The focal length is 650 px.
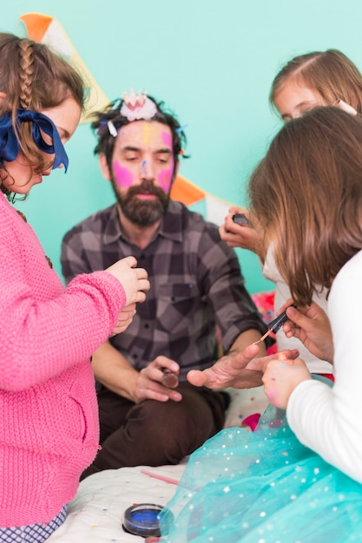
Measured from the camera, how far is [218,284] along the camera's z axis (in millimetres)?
1718

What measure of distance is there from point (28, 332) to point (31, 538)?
37 cm

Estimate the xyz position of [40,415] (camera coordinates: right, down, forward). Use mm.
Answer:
(-217, 223, 1001)

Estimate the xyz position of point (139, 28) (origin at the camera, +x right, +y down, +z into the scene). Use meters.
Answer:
(-0.14, -0.80, 2.14)

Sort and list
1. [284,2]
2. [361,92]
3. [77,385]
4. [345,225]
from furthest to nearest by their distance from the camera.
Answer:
[284,2] → [361,92] → [77,385] → [345,225]

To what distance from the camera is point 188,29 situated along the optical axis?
212cm

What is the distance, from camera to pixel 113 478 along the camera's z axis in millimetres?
1329

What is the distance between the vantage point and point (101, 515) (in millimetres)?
1109

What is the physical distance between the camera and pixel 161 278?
70.4 inches

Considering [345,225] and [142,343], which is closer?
[345,225]

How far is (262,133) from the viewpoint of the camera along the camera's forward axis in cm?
212

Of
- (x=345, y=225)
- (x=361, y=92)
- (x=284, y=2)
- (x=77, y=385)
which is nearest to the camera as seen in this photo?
(x=345, y=225)

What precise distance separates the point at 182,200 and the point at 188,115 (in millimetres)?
285

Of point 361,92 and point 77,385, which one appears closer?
point 77,385

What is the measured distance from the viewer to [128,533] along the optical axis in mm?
1072

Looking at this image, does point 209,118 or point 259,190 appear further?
point 209,118

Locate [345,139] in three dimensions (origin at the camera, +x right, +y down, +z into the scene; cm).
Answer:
(24, -19, 95)

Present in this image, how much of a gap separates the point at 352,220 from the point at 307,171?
101mm

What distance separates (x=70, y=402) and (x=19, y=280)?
0.82ft

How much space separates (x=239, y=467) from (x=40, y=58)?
2.40 feet

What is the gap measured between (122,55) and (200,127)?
35 cm

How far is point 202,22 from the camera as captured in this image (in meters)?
2.10

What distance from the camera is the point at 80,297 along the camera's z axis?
0.95 m
